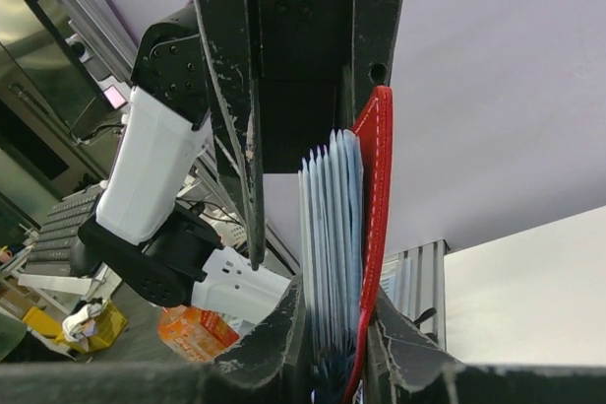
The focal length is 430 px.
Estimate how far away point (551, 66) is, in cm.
56.4
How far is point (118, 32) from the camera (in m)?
0.626
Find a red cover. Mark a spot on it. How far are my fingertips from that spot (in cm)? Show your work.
Where the fingertips would meet: pixel (338, 286), depth: about 15.0 cm
Red cover: pixel (378, 177), depth: about 10.4 cm
Ahead = object depth - fingertip depth = 10.4 - 15.0 = -4.6 cm
Right of the fingertips: about 1.0 cm
Down from the fingertips: about -3.1 cm
Distance = sqrt(ahead^2 + right^2 + down^2) = sqrt((-4.6)^2 + 1.0^2 + (-3.1)^2) = 5.6 cm
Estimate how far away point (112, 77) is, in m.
0.654
